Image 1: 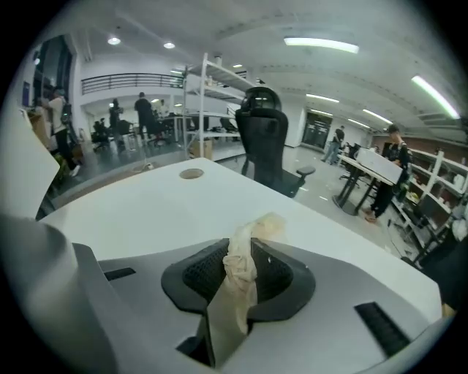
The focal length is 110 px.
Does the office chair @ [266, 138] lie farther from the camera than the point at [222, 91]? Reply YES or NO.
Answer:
NO
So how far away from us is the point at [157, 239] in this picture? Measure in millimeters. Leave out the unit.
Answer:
104
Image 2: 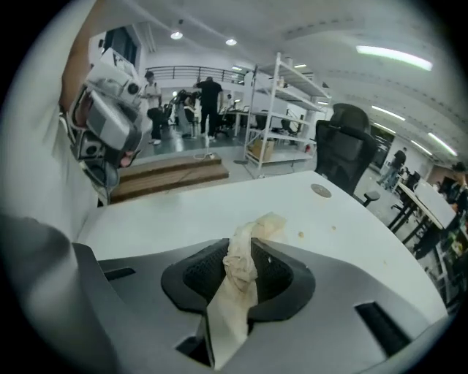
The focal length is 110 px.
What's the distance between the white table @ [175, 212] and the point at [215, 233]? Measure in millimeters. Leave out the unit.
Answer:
74
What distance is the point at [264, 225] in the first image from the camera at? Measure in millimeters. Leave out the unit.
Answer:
112
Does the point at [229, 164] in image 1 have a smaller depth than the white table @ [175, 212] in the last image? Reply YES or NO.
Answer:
NO
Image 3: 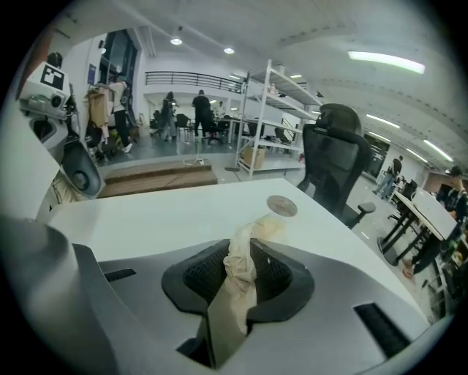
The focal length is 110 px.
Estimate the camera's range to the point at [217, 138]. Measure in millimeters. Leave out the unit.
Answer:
3373
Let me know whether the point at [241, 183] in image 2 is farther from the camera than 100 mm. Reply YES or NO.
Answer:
YES
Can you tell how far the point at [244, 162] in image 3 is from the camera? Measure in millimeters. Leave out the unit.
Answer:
2266
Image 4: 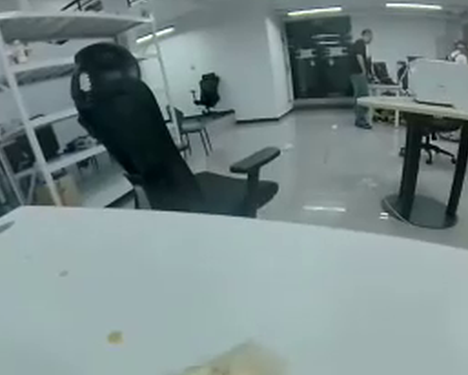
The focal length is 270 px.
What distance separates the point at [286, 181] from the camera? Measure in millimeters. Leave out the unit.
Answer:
2847
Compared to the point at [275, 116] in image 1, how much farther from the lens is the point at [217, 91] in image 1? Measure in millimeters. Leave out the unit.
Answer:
1041
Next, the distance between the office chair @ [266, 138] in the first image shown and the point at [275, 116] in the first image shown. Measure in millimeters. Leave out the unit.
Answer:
143
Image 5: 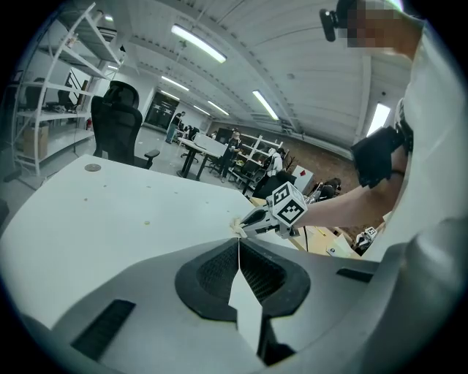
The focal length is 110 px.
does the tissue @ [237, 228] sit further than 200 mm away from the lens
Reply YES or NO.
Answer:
YES
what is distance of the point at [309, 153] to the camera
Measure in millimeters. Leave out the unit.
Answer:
3216
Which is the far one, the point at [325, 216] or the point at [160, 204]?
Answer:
point at [160, 204]
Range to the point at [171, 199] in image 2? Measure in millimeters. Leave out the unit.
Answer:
177
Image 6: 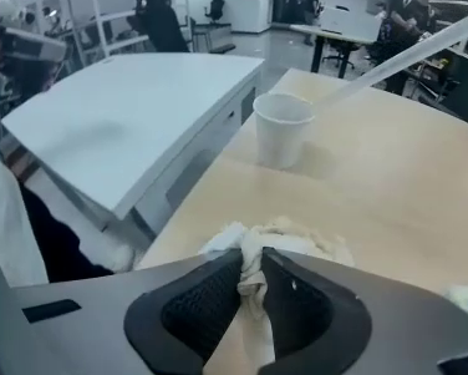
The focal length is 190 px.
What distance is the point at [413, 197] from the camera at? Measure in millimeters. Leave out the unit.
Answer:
179
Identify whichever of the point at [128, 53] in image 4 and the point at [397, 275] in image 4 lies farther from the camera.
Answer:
point at [128, 53] in image 4
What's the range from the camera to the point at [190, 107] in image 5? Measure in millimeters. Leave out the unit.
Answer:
4771
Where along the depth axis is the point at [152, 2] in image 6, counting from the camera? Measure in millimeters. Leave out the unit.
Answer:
795
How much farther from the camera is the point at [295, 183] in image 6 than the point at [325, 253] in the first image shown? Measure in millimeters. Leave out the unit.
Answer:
104
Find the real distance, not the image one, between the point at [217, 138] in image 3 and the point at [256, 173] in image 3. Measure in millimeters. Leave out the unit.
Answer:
1933
